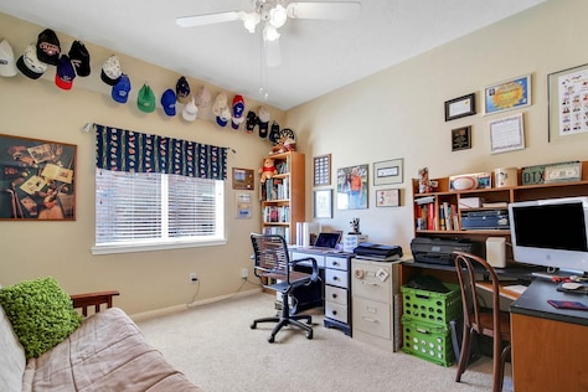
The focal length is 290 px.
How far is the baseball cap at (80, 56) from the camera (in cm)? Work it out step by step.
Opposite edges: (73, 40), (88, 76)
Real span ≈ 33.9 cm
Apparent span = √((88 − 73)² + (76 − 40)²) = 39 px
Distance from the camera = focal length × real span ÷ apparent span = 290 × 33.9 ÷ 39 = 252.1 cm
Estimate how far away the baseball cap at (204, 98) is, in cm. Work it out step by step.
Opposite edges: (203, 84), (203, 108)
Real span ≈ 27.6 cm
Apparent span = 108 − 84 = 24 px
Distance from the camera = focal length × real span ÷ apparent span = 290 × 27.6 ÷ 24 = 333.5 cm
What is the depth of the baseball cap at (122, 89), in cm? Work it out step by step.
Opposite edges: (126, 74), (117, 103)
Real span ≈ 29.3 cm
Apparent span = √((126 − 117)² + (103 − 74)²) = 30 px
Distance from the camera = focal length × real span ÷ apparent span = 290 × 29.3 ÷ 30 = 283.2 cm
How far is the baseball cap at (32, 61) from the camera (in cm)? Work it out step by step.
Opposite edges: (22, 53), (44, 74)
Real span ≈ 24.0 cm
Apparent span = √((44 − 22)² + (74 − 53)²) = 30 px
Distance from the camera = focal length × real span ÷ apparent span = 290 × 24.0 ÷ 30 = 232.0 cm
